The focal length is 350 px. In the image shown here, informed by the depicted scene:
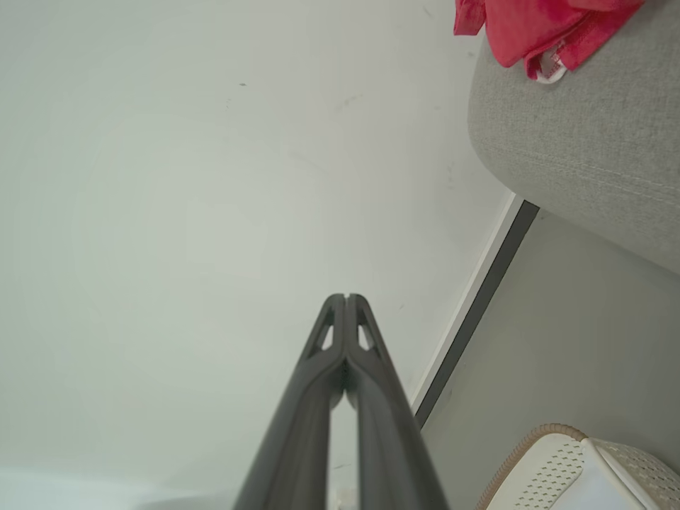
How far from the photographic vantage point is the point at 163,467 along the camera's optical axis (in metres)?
0.862

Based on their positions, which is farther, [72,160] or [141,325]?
[141,325]

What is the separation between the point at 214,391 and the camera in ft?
2.571

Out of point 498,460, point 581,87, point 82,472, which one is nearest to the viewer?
point 581,87

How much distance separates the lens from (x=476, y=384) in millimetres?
764

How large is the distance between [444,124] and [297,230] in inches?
12.70

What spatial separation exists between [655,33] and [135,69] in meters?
0.630

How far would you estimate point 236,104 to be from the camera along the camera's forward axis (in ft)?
1.884

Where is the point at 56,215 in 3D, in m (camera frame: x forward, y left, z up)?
(0.614, 0.503, 0.070)

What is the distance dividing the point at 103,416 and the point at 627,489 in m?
0.985

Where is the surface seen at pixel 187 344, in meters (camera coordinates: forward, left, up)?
(0.732, 0.329, -0.192)

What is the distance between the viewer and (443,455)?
0.798 meters

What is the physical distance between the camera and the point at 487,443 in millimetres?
680

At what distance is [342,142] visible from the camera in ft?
1.997

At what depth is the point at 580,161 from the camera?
221mm

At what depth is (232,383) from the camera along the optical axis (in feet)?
2.559

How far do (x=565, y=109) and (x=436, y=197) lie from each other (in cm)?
43.5

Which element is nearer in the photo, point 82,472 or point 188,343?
point 188,343

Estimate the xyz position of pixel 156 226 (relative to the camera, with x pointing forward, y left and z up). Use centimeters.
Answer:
(63.6, 33.3, 5.2)

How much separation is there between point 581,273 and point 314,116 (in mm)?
526

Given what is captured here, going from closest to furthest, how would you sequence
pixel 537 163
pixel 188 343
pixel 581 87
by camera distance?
pixel 581 87, pixel 537 163, pixel 188 343

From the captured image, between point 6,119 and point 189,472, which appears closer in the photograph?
point 6,119

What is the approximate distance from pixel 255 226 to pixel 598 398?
2.074ft
